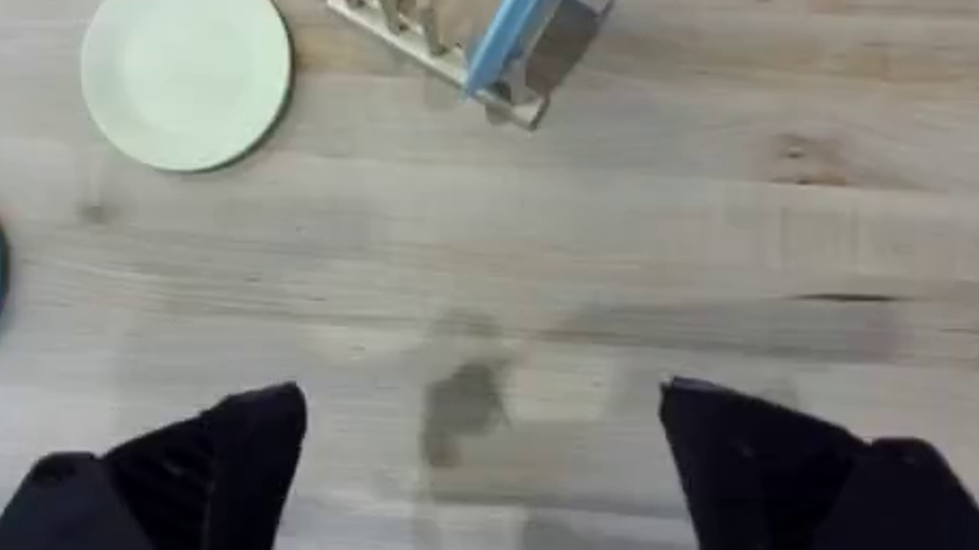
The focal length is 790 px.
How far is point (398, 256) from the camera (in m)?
0.421
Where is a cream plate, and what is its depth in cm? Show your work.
Position in the image: (190, 44)
Edge pixels: (82, 68), (290, 68)
Apparent size = 290 − 82 = 208 px
True size ≈ 11.7 cm
Depth = focal length × true size / apparent size = 790 × 11.7 / 208 = 44.4 cm
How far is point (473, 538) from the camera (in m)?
0.415
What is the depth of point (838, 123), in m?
0.410
